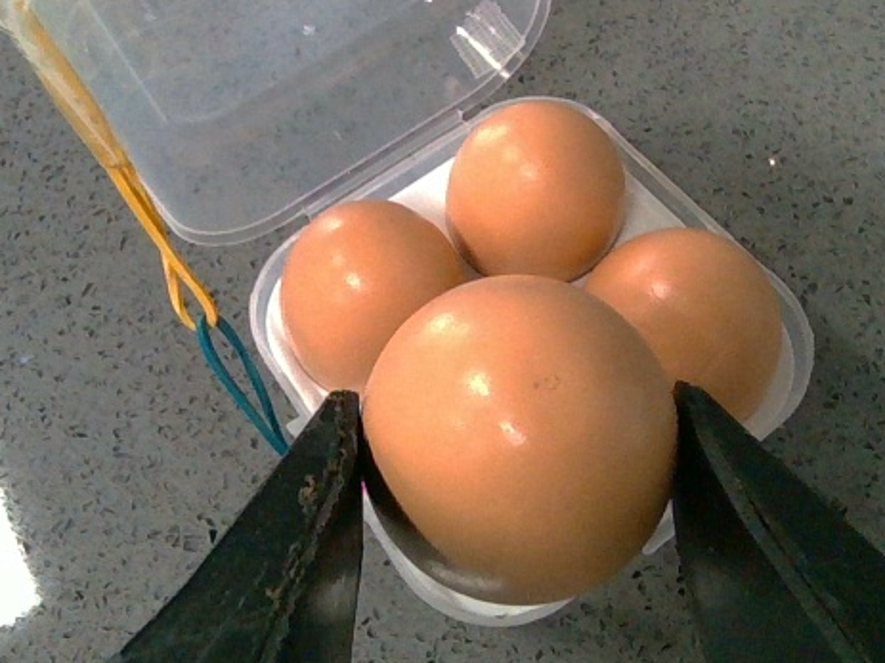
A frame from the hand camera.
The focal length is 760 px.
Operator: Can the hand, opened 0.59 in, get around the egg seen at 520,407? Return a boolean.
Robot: false
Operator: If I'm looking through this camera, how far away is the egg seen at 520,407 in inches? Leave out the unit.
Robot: 3.3
